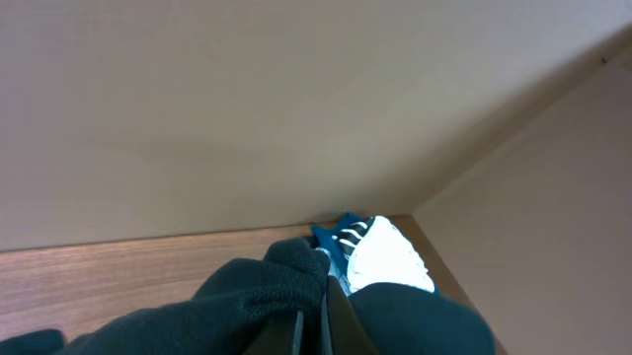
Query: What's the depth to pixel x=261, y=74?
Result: 39.3 cm
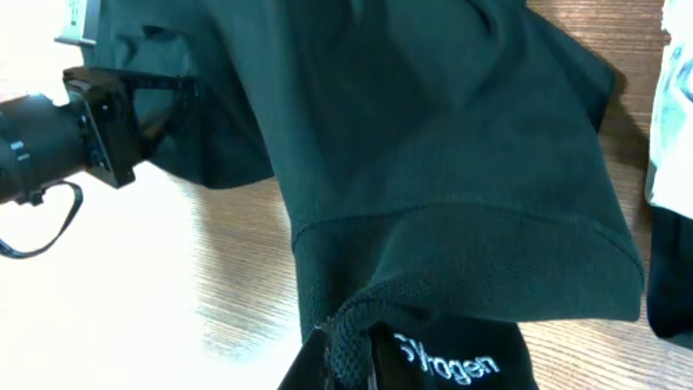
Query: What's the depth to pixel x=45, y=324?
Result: 45.0 cm
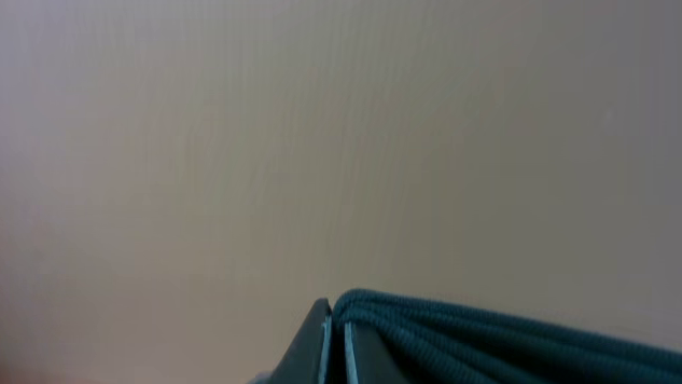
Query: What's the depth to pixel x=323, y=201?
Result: 32.6 cm
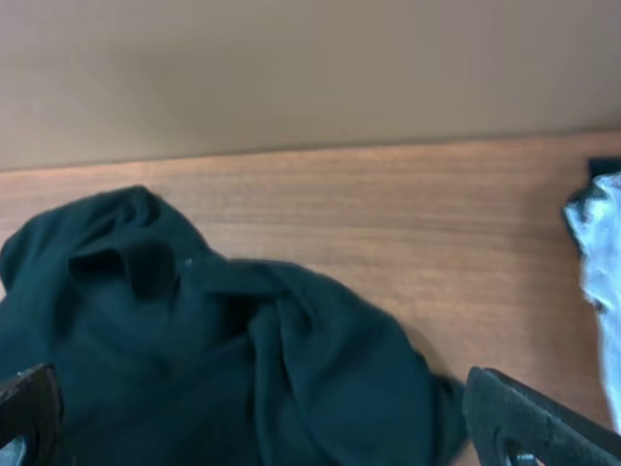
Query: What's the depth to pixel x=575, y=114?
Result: 36.4 cm
